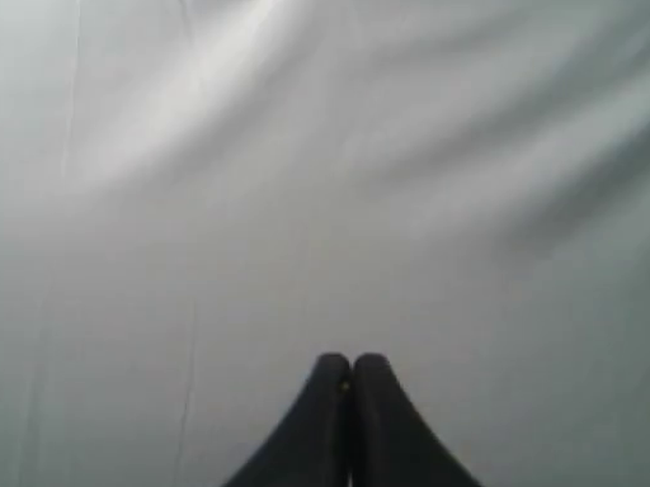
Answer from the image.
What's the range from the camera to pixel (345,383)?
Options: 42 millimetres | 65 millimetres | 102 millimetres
102 millimetres
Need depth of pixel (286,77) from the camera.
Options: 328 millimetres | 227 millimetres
328 millimetres
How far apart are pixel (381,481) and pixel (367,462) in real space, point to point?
9 millimetres.
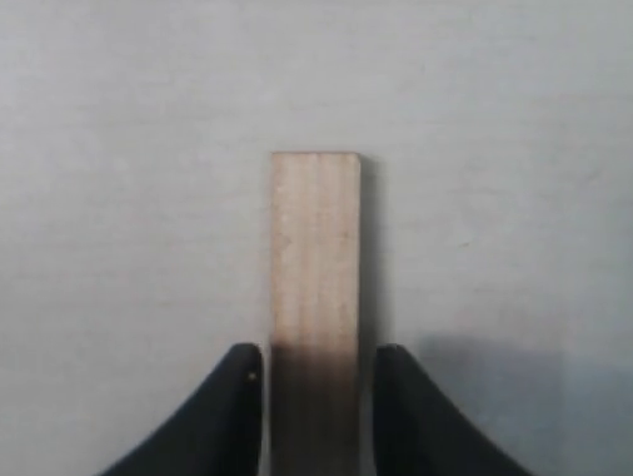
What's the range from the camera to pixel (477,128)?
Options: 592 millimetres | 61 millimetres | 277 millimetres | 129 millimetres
129 millimetres
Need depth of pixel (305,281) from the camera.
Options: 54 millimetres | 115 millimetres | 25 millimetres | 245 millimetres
115 millimetres
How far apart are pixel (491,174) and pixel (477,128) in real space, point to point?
10 millimetres.
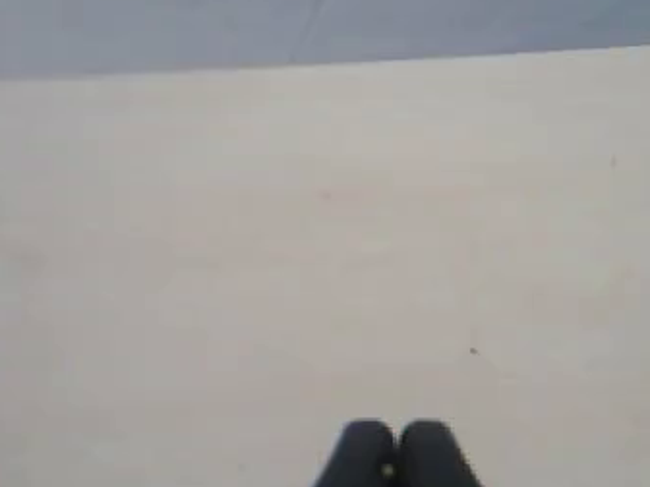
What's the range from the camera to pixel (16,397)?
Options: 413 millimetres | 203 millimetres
413 millimetres
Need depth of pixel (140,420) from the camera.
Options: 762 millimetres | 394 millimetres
394 millimetres
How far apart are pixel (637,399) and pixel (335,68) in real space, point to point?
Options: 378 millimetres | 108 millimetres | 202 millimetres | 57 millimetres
378 millimetres
